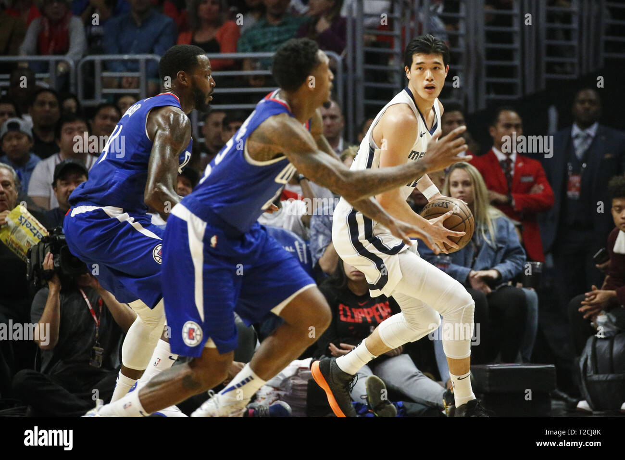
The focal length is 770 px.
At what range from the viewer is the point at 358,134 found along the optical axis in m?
8.02

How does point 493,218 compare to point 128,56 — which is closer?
point 493,218

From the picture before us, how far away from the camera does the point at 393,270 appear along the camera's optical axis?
4.48m

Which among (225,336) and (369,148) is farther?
(369,148)

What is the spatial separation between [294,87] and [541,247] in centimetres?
431

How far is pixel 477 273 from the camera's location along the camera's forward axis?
6.24 metres

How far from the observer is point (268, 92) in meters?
8.40

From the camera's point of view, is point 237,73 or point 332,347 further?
point 237,73

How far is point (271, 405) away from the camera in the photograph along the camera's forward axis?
5258mm

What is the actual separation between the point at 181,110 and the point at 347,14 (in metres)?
4.26

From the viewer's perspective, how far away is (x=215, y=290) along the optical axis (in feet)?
11.5

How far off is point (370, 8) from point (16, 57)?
12.7 ft

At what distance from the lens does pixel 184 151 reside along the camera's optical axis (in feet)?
14.4

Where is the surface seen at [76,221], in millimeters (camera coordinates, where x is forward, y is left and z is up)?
(4262, 1307, 49)

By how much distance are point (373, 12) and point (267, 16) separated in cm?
121

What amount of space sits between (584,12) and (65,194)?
6.63m

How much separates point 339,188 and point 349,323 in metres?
2.55

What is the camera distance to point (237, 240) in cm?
362

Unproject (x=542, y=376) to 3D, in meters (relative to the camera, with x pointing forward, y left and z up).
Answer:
(5.31, -1.59, -1.01)

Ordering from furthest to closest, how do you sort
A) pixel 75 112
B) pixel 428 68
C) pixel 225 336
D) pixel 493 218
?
1. pixel 75 112
2. pixel 493 218
3. pixel 428 68
4. pixel 225 336

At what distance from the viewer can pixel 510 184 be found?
722 centimetres

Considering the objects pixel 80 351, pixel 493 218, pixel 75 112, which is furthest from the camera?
pixel 75 112

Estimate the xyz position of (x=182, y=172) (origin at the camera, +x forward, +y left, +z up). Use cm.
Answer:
(625, 105, 46)
